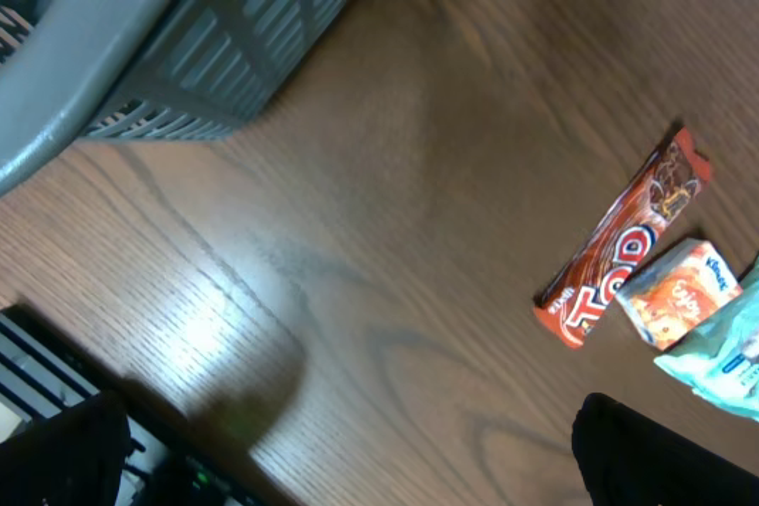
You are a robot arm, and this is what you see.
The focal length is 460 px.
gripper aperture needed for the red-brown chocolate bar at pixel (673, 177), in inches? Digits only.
1.6
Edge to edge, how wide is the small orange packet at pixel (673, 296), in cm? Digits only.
5.3
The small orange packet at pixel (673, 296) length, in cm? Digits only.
7.7
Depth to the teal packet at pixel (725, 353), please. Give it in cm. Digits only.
33.5
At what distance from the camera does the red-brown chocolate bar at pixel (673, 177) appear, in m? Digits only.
0.336
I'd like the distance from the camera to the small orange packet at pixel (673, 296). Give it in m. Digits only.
0.334
